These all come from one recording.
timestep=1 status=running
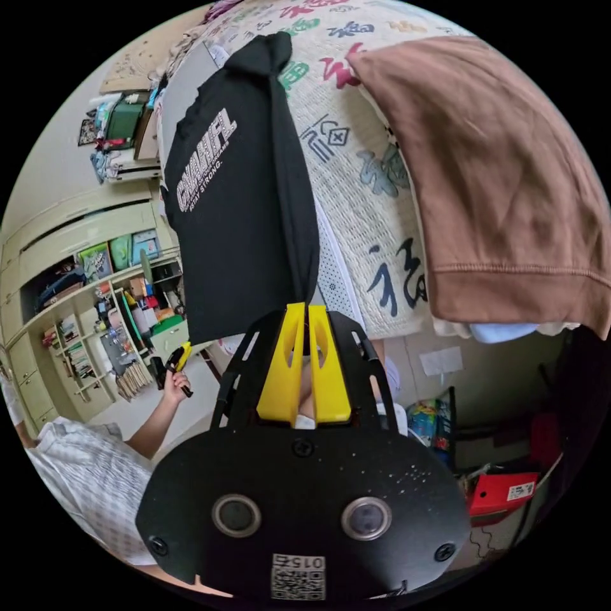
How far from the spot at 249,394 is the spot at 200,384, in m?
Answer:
2.72 m
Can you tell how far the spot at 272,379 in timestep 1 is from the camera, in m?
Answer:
0.07 m
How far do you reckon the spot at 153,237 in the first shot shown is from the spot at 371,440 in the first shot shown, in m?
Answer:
2.61 m
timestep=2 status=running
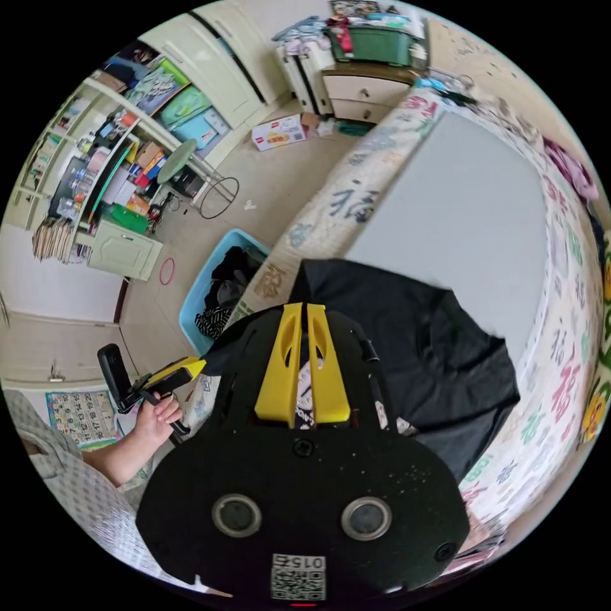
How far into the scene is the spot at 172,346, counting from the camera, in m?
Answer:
1.08 m
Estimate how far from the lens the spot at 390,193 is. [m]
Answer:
0.29 m
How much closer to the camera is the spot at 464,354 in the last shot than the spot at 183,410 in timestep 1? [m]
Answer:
1.65 m
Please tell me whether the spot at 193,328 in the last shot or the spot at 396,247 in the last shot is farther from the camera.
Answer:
the spot at 193,328 in the last shot
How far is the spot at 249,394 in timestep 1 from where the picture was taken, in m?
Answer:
0.06 m
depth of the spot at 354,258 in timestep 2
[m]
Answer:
0.30 m
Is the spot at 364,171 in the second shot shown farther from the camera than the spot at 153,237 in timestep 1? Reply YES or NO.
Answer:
NO
